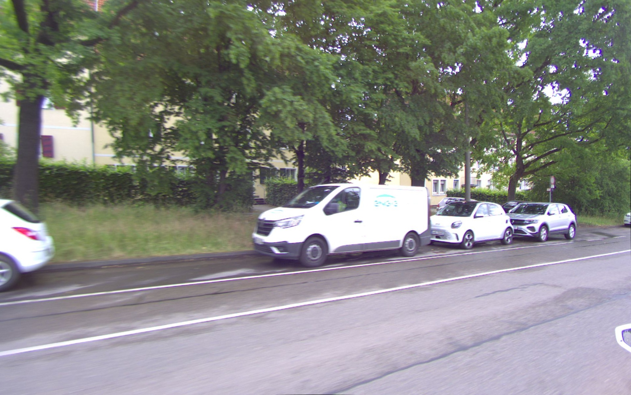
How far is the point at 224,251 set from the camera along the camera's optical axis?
336 inches

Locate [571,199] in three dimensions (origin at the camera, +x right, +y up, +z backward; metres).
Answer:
(22.07, -0.01, -28.23)

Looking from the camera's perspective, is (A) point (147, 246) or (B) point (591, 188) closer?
(A) point (147, 246)

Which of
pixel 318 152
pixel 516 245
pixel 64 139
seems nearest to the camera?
pixel 516 245

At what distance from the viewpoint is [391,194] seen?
8641 millimetres

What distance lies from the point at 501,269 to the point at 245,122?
31.3ft

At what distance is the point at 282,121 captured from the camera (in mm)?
8483

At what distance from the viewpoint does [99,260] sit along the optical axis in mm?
7149

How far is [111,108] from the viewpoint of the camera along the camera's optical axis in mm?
8159

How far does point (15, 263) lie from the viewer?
5219 mm

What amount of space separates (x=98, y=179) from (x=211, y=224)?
29.6 feet

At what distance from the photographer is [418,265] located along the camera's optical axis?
745cm

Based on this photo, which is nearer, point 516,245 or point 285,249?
point 285,249

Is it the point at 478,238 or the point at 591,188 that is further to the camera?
the point at 591,188

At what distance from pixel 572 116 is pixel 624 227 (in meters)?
7.36

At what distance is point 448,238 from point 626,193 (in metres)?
29.4

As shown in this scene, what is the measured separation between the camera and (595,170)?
26942 millimetres

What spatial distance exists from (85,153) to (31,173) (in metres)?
12.3

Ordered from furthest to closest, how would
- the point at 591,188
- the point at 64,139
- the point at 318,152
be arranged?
1. the point at 591,188
2. the point at 64,139
3. the point at 318,152

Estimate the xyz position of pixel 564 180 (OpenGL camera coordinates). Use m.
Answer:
(21.26, 1.63, -27.91)

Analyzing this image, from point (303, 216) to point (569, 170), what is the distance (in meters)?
28.5

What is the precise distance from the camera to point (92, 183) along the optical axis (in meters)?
15.6

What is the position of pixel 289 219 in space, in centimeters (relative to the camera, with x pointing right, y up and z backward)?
(-62, -42, -718)
